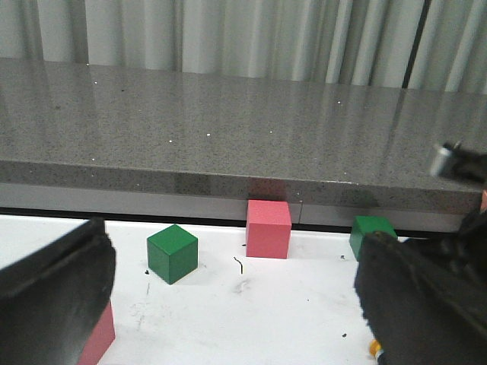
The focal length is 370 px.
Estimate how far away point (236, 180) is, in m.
0.563
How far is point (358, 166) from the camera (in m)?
0.614
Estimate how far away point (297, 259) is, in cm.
54.2
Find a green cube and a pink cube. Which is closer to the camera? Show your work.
Green cube: at (171, 247), depth ≈ 47.3 cm
Pink cube: at (268, 217), depth ≈ 52.7 cm
Depths: 47.3 < 52.7
Closer: green cube
